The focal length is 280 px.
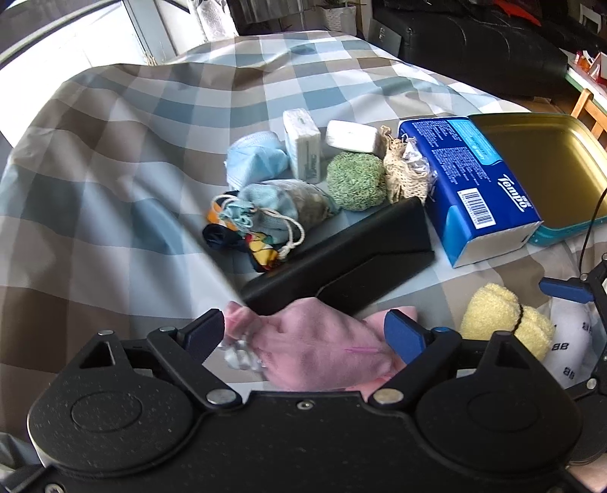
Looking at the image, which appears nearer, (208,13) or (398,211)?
(398,211)

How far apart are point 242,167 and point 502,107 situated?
0.454m

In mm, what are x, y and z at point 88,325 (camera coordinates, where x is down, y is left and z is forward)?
(64, 176, 173)

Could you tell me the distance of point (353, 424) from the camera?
5.2cm

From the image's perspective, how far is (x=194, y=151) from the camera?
34.0 centimetres

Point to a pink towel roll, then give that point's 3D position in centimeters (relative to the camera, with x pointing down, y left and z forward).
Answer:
(323,353), at (5.9, -1.0, 15.0)

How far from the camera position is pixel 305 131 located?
255 millimetres

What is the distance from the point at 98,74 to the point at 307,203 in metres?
0.401

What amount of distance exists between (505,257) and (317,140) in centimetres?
22.1

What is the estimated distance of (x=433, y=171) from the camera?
0.224 meters

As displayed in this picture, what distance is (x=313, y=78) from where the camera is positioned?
0.437 m

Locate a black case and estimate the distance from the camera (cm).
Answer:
(342,262), 20.9 cm

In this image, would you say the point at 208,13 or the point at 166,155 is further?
the point at 208,13

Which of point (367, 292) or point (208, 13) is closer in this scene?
point (367, 292)

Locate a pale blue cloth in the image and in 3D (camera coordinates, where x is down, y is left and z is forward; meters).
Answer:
(254, 161), at (-0.084, 0.050, 0.266)

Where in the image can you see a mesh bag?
(404, 171)

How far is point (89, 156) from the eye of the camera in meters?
0.225

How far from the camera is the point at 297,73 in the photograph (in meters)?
0.454

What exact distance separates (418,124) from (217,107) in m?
0.323

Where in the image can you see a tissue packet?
(304, 148)

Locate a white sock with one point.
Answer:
(569, 349)

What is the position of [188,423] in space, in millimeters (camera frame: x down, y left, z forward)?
(38, 25, 48)

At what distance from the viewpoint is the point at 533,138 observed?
11.98 inches
